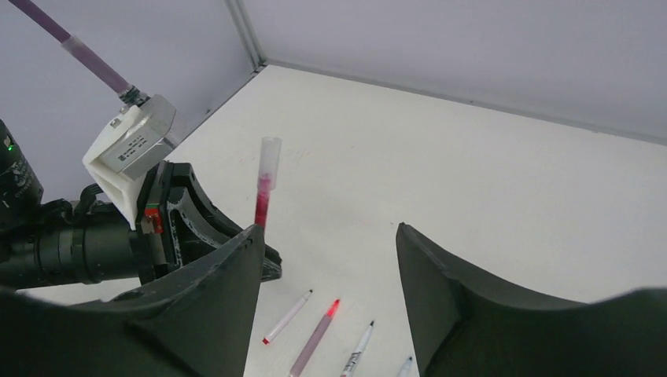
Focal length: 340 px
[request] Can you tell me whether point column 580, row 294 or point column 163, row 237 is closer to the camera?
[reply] point column 163, row 237
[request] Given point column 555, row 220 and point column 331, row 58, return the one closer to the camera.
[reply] point column 555, row 220
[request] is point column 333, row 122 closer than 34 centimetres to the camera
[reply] no
